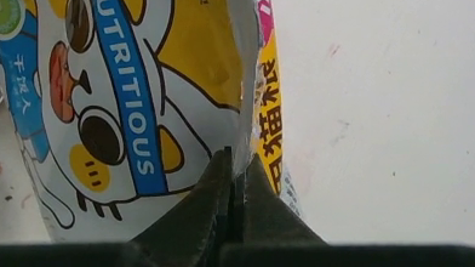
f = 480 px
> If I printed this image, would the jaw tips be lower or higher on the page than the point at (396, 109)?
lower
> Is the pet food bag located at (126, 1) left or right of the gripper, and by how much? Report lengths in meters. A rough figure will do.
0.04 meters to the left
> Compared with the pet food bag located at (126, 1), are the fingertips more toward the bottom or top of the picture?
bottom
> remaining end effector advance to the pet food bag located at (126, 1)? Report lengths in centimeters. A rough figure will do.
5 centimeters
